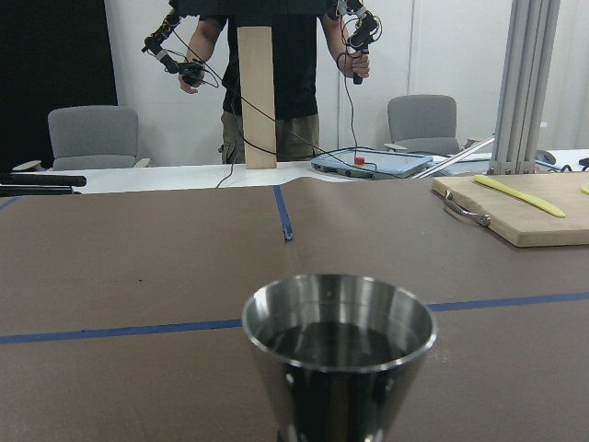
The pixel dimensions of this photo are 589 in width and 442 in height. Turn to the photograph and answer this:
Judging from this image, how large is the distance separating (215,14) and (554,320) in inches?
44.32

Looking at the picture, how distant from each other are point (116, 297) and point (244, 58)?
98.3cm

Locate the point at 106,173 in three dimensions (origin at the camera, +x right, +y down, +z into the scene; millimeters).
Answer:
(-567, -150, 1285)

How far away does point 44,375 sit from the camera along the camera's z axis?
0.888 feet

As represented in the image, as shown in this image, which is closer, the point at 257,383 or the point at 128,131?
the point at 257,383

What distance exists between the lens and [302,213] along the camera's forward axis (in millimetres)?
564

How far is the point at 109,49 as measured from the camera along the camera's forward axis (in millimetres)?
2198

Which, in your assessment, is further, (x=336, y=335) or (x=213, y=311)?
(x=213, y=311)

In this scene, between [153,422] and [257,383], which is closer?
[153,422]

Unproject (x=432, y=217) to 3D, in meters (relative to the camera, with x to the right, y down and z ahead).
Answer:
(0.172, -0.007, 0.537)

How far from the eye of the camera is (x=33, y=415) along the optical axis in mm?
238

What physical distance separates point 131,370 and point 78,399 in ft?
0.110

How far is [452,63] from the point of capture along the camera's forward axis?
8.415 ft

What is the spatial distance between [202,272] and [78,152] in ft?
6.800

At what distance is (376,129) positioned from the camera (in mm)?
2638

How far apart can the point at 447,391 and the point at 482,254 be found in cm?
21.5

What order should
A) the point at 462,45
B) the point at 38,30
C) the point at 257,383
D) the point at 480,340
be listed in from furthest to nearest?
the point at 462,45 → the point at 38,30 → the point at 480,340 → the point at 257,383

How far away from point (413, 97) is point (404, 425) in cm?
244.7

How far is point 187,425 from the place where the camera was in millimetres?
230

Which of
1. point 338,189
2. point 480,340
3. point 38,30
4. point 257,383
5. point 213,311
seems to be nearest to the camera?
point 257,383

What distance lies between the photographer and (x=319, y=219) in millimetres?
539

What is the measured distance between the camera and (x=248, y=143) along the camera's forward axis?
4.166ft

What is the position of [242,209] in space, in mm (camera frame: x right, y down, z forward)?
(-72, -19, 588)
